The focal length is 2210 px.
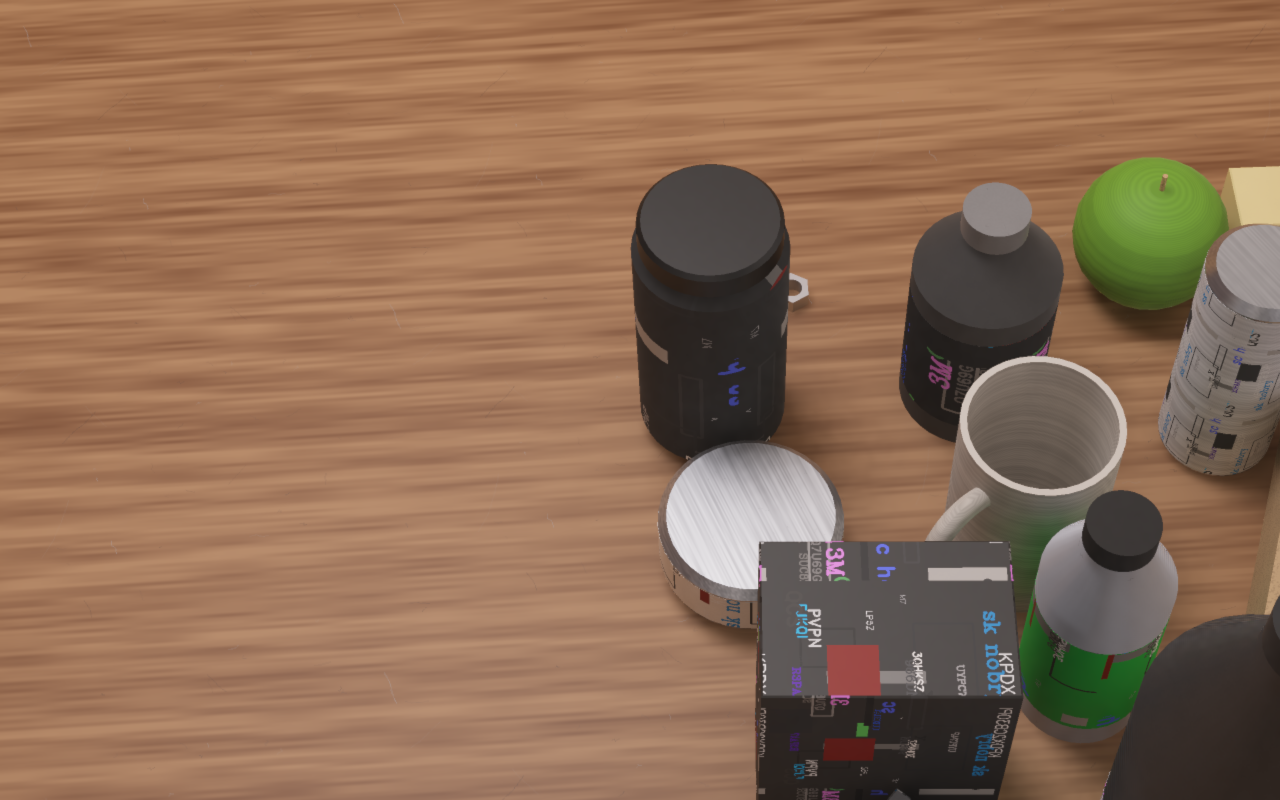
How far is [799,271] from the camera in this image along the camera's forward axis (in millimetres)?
1121

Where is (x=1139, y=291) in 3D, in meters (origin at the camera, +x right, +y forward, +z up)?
(0.241, 1.063, 0.052)

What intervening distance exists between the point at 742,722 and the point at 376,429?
0.775ft

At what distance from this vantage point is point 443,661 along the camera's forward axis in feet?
3.303

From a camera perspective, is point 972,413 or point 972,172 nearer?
point 972,413

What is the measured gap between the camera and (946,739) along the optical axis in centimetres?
84.4

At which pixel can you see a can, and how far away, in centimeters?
(733,520), 100.2 centimeters

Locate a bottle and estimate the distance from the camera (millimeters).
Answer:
(1096,619), 887 millimeters

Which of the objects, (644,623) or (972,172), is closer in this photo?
(644,623)

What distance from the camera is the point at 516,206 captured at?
3.773 feet

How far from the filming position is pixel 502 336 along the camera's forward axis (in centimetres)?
110.5

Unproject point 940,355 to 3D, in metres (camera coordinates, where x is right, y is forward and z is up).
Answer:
(0.138, 1.010, 0.020)

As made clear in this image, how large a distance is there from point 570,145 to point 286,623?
0.310m

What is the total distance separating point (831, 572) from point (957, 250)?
0.200 metres

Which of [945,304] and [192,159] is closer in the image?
[945,304]

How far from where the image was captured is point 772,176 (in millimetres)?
1155

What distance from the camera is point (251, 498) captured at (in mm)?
1058

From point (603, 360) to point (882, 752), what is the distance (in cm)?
30.8

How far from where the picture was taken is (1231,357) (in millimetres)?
964
